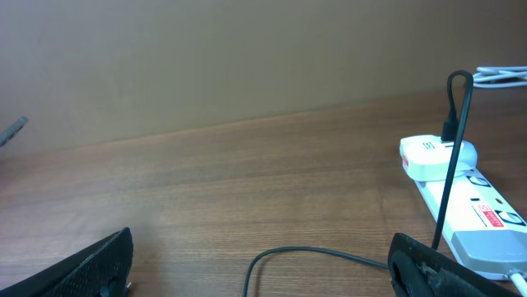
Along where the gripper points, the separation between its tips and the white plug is 20 centimeters.
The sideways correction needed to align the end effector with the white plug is 18 centimeters to the right.
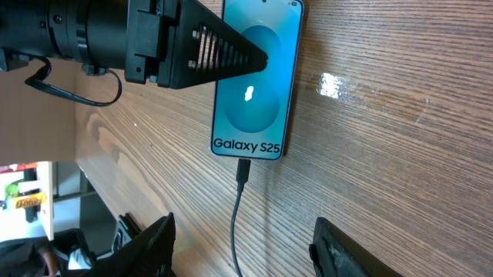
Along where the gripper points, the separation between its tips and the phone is 14 centimeters.
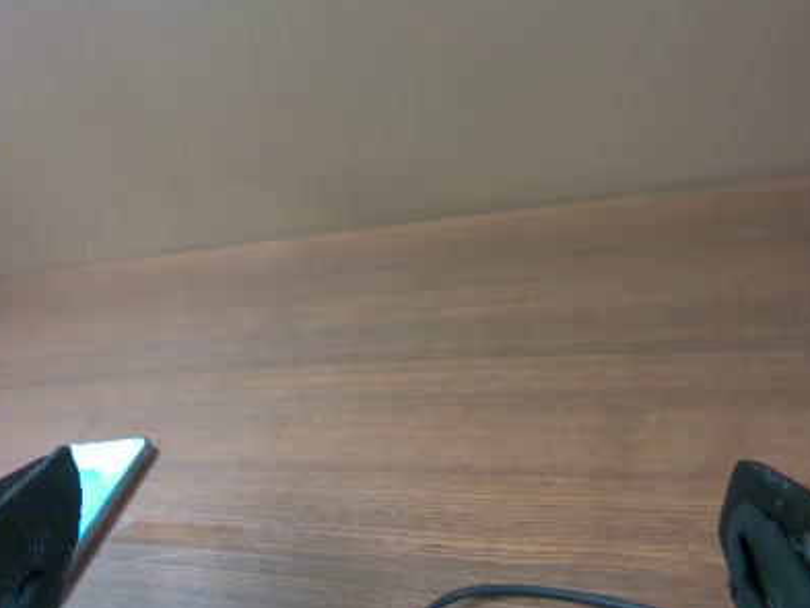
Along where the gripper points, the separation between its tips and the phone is 26 centimeters.
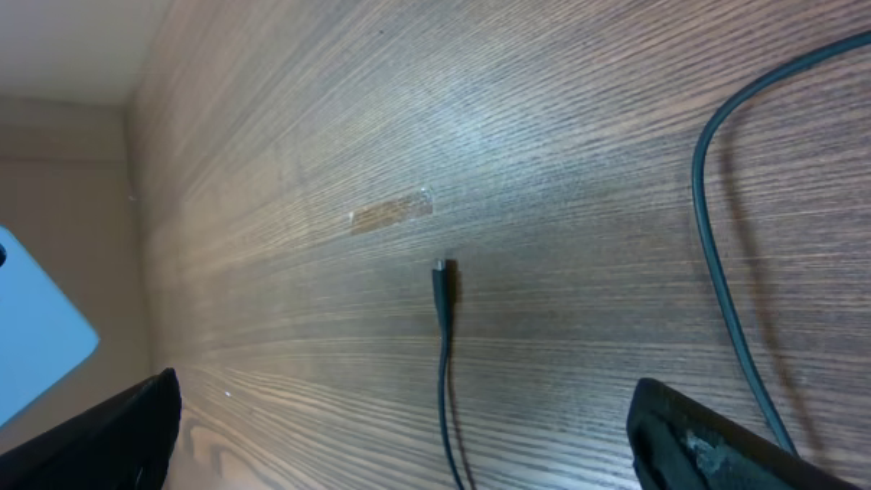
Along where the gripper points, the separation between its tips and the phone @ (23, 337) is 8 centimeters.
